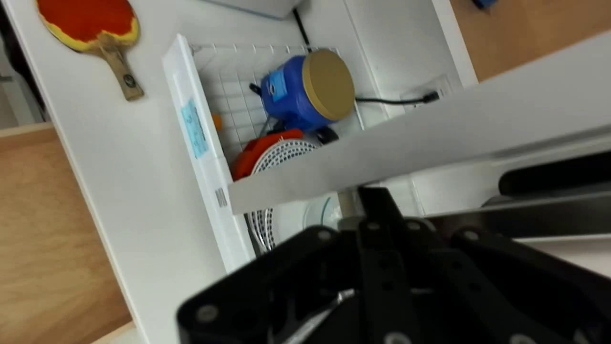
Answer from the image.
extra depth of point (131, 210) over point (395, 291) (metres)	0.534
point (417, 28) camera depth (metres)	0.741
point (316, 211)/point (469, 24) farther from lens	point (316, 211)
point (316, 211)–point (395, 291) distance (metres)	0.637
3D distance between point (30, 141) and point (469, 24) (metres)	0.767
